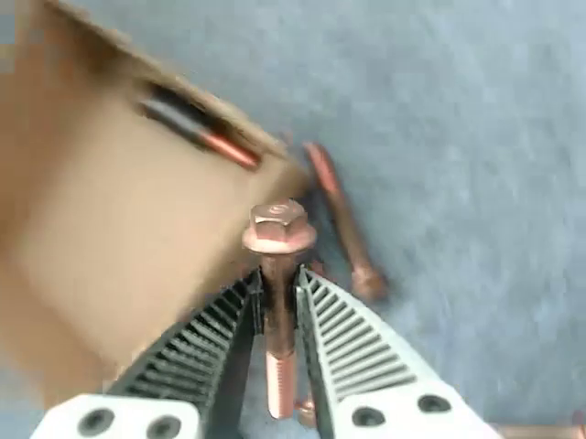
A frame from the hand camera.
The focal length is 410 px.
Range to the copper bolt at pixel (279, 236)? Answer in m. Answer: 0.119 metres
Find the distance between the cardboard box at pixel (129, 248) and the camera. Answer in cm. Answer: 23.4 centimetres
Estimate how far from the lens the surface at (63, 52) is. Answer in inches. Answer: 8.5 inches
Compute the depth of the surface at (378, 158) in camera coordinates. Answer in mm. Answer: 200 millimetres
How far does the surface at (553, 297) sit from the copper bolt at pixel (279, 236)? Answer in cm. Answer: 13.1 centimetres
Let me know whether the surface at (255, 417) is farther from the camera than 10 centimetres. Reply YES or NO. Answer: YES
